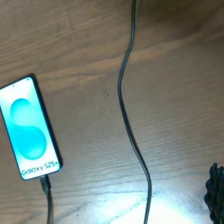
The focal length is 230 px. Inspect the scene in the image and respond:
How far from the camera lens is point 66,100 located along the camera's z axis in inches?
13.74

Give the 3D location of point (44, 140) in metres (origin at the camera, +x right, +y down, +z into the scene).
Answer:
(-0.106, 0.045, 0.345)

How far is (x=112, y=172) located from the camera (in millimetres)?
336

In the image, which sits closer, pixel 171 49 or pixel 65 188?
pixel 171 49

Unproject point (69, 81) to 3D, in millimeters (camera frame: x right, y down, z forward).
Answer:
(-67, -46, 348)

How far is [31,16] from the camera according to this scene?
14.20 inches

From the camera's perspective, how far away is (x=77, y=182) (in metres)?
0.345

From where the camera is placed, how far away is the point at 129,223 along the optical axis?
0.331 meters

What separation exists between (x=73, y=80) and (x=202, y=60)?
18.3 centimetres

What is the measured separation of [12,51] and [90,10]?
0.474ft

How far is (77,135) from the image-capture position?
1.133ft

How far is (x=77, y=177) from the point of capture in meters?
0.345

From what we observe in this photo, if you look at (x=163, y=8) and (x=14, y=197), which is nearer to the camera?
(x=163, y=8)

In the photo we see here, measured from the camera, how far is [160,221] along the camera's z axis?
1.062ft

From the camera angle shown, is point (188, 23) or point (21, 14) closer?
point (188, 23)

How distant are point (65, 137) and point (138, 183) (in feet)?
0.421

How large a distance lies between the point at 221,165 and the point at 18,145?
0.298m

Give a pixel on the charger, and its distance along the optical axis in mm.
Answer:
[121,79], 335 mm
